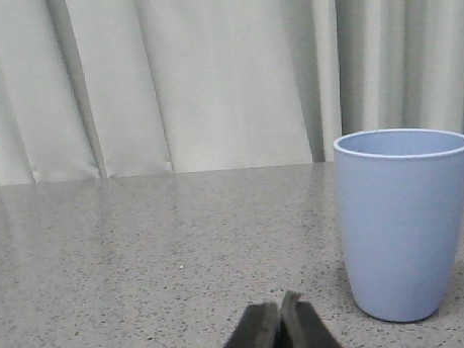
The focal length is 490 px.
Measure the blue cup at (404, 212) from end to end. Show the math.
Real span ≈ 12.2 cm
Edges: (404, 128), (404, 322)
Apparent span = 322 - 128 = 194 px
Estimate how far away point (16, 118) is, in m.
0.63
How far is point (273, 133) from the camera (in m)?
0.67
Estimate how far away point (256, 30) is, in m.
0.62
